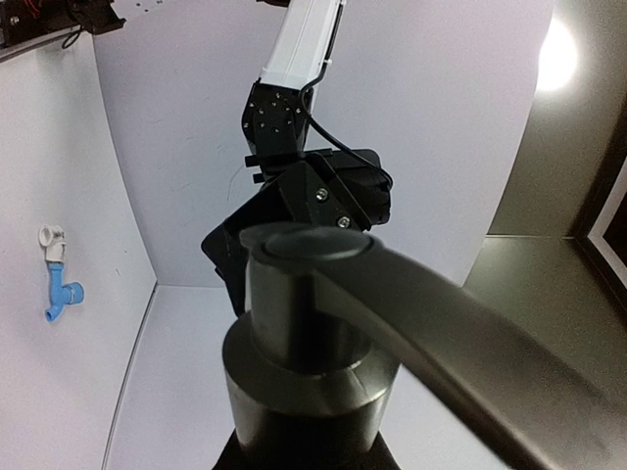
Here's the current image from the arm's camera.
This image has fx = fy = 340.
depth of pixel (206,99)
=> Maybe 25.2 inches.
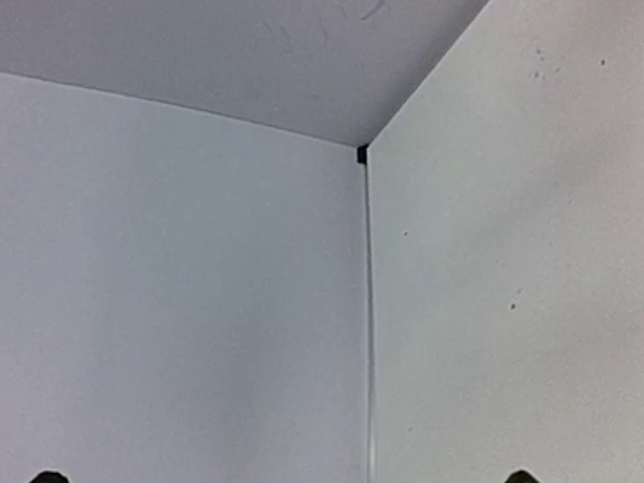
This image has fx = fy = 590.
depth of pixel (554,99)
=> Maybe 21.1 inches.
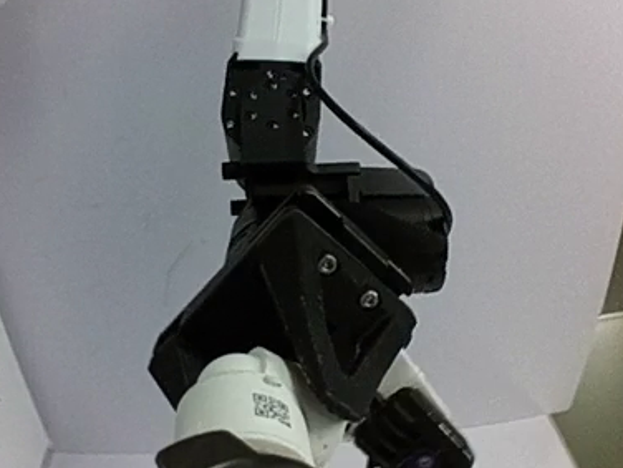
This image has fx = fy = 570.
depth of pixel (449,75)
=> Maybe 27.3 inches.
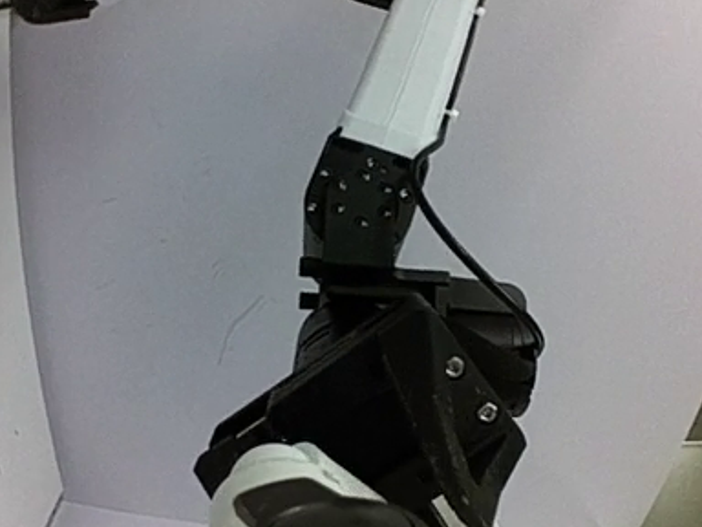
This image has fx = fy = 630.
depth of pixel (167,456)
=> Maybe 34.4 inches.
